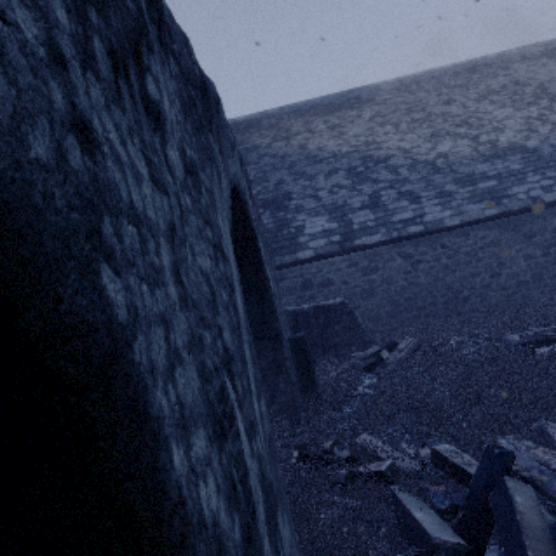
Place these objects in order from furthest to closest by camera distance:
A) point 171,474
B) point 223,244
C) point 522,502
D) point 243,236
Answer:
point 243,236 → point 522,502 → point 223,244 → point 171,474

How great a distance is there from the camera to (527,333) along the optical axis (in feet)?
41.1

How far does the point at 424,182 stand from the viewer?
17.4 m

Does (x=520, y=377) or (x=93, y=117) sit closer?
(x=93, y=117)

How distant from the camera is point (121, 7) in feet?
6.31

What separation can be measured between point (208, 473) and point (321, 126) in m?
20.3

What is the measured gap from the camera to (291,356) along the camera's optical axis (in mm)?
9290

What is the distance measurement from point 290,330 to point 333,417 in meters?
3.79

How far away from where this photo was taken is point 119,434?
0.89 m

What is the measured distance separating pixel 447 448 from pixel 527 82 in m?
19.2

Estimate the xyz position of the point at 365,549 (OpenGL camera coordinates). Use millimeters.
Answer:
(577, -1906, -4151)

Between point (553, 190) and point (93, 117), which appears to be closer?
point (93, 117)

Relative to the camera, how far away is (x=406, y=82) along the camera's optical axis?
73.7 ft

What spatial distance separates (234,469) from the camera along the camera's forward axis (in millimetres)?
1954

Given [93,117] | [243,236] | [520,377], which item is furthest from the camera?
[520,377]

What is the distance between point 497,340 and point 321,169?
327 inches

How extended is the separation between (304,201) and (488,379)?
998 cm

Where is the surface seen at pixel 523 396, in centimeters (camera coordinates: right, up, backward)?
(287, -140, -726)

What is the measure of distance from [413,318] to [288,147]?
7733 mm

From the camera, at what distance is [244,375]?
3.24 metres

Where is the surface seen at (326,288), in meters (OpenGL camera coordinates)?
(1.24, -0.26, -15.89)

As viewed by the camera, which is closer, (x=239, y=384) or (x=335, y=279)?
(x=239, y=384)

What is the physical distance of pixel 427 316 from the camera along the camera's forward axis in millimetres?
16039
